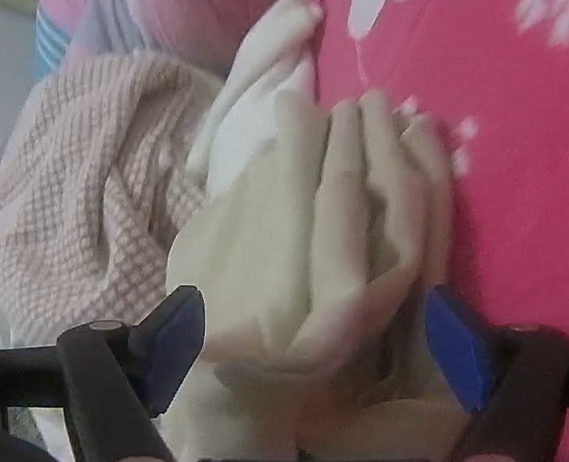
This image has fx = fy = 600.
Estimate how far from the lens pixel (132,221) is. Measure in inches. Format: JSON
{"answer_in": 21.2}
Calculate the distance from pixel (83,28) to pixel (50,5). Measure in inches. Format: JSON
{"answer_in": 13.6}
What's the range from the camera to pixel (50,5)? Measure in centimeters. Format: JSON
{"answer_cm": 103.7}
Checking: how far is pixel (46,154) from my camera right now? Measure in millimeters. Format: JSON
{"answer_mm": 642}
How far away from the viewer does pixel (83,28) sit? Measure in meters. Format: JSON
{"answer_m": 0.776}
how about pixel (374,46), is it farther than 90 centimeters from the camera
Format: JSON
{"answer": false}
